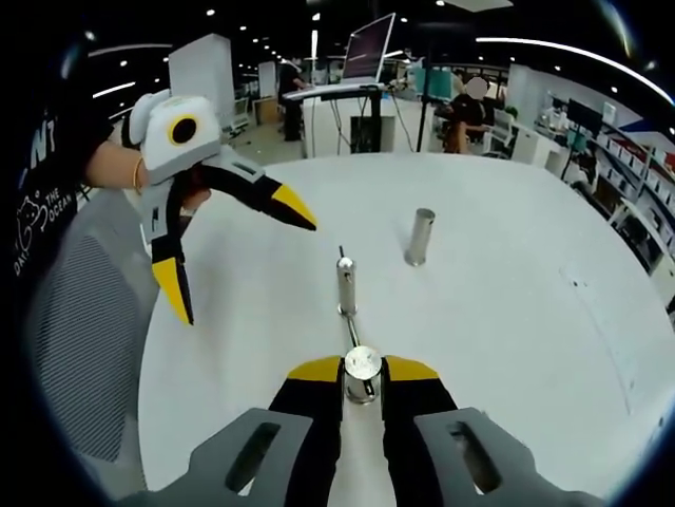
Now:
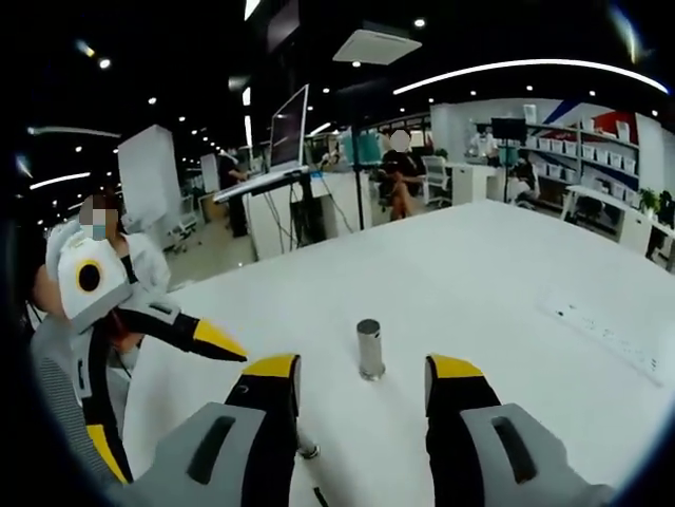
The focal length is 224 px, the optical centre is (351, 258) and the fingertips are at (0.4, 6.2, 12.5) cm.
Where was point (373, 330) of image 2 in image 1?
[429, 216]
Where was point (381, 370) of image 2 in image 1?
[422, 260]
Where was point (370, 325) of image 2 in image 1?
[427, 213]
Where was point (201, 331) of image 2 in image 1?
[281, 193]
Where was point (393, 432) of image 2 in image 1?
[423, 313]
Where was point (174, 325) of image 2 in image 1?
[255, 184]
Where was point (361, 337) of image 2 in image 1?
[417, 220]
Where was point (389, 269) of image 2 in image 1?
[443, 189]
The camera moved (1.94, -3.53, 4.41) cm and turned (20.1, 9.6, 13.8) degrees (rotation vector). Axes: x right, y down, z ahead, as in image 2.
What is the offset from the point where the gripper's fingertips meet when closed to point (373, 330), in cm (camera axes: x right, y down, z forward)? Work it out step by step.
Same point in image 1: (429, 216)
Lens distortion: too large to triangulate
Depth ≈ 16.9 cm
Right of the camera ≈ 1.7 cm
Down from the camera ≈ 5.7 cm
Offset = (right, down, depth) - fingertips = (1.7, 5.7, 16.9) - (0.4, 6.2, 12.5) = (1.3, -0.5, 4.4) cm
Between the fingers? no
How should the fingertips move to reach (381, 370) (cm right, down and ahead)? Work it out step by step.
Same point in image 1: (422, 260)
Lens distortion: too large to triangulate
Depth ≈ 19.3 cm
Right of the camera ≈ 2.8 cm
Down from the camera ≈ 10.6 cm
Offset = (right, down, depth) - fingertips = (2.8, 10.6, 19.3) - (0.4, 6.2, 12.5) = (2.4, 4.4, 6.8) cm
Between the fingers? no
